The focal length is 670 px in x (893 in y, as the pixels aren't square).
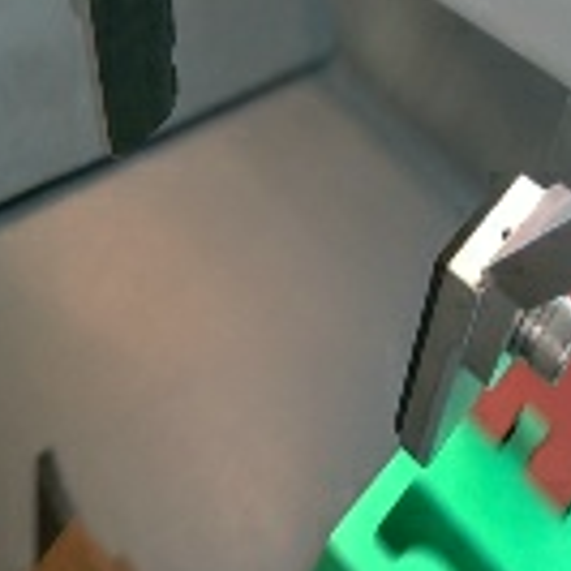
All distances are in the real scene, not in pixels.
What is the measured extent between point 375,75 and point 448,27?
0.069 metres

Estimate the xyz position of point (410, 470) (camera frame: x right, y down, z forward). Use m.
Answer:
(0.059, 0.067, 0.321)

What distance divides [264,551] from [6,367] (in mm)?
154

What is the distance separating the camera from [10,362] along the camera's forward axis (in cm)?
34.7

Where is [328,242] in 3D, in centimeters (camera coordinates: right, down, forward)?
(3.0, -2.2, 48.2)

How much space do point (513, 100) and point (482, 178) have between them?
1.94 inches

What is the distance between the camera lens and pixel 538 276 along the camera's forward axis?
10.6cm

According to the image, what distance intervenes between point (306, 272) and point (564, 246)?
356mm

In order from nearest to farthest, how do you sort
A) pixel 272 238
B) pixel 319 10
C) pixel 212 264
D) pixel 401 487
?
pixel 401 487
pixel 212 264
pixel 272 238
pixel 319 10

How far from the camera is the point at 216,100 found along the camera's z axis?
52.6 cm

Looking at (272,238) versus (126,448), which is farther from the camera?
(272,238)

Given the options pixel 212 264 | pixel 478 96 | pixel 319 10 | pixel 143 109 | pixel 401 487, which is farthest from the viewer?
pixel 319 10

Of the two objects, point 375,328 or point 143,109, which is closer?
point 143,109

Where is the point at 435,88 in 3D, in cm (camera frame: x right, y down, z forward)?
(12.3, -12.1, 57.7)

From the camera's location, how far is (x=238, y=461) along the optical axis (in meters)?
0.356

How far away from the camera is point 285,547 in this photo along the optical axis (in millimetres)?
336

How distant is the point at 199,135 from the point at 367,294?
0.509 feet

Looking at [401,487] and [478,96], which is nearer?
[401,487]

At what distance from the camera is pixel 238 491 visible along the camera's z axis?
0.346 meters

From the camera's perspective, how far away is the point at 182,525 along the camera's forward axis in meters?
0.325

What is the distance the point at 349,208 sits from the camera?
20.12 inches

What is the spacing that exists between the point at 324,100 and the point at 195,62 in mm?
124

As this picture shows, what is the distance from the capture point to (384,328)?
44.9cm
